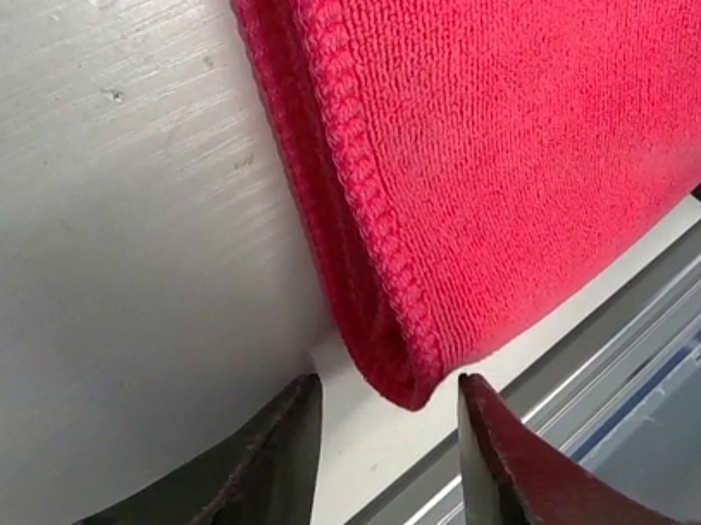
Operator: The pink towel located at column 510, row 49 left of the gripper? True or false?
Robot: false
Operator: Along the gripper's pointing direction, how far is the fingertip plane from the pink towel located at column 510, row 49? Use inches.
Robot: About 1.4 in along the axis.
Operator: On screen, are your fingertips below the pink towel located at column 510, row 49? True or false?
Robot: True.
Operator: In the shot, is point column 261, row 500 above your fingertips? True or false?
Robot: False.
